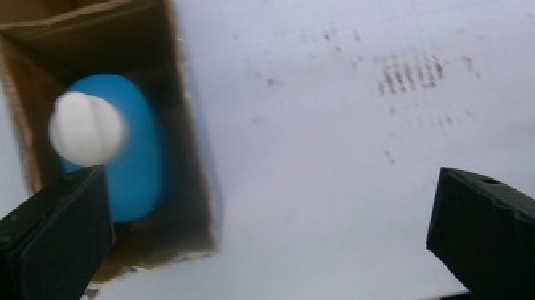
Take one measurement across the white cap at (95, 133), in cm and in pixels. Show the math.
Real span ≈ 3.3 cm
Endpoints: (50, 121), (124, 141)
Apparent span = √((124 - 50)² + (141 - 121)²) = 77 px
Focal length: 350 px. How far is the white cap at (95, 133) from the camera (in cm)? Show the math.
Depth = focal length · real span / apparent span = 350 · 3.3 / 77 = 15.0 cm
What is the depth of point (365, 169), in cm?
36.5
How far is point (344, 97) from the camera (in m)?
0.362
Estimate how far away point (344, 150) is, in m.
0.363
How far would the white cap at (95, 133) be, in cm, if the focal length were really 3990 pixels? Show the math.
Depth = focal length · real span / apparent span = 3990 · 3.3 / 77 = 171.0 cm
